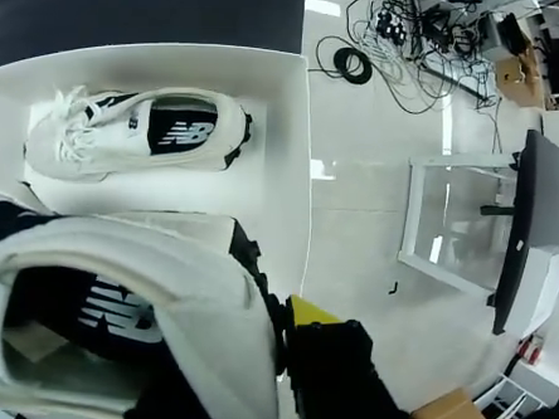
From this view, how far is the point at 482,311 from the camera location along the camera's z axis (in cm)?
174.6

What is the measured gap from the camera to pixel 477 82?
48.17 inches

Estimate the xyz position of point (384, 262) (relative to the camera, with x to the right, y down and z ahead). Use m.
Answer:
(0.565, 0.286, 1.328)

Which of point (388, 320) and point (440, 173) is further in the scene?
point (388, 320)

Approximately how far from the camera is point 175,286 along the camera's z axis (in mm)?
72

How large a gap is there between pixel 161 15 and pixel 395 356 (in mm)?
2039

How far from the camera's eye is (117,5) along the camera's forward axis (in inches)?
9.86

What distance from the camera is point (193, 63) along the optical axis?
204mm

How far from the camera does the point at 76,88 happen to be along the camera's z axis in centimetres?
20.5

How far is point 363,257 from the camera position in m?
1.288

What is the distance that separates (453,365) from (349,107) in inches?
96.48

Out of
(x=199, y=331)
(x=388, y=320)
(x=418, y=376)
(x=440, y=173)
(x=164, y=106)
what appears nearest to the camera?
(x=199, y=331)

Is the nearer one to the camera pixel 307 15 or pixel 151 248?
pixel 151 248

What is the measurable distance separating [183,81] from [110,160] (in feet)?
0.382

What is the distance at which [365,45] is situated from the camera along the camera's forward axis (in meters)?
1.120

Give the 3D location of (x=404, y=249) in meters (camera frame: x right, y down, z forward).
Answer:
(0.674, 0.220, 1.305)

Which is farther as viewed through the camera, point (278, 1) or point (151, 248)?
point (278, 1)

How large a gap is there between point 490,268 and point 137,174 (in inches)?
90.80

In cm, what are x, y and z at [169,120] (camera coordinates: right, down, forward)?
(-12.1, -9.8, 26.2)

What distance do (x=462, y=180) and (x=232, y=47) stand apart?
5.459 ft

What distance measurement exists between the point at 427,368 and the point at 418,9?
257.9cm

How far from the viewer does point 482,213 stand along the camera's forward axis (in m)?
0.836

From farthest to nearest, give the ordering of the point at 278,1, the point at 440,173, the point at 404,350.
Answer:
the point at 404,350, the point at 440,173, the point at 278,1
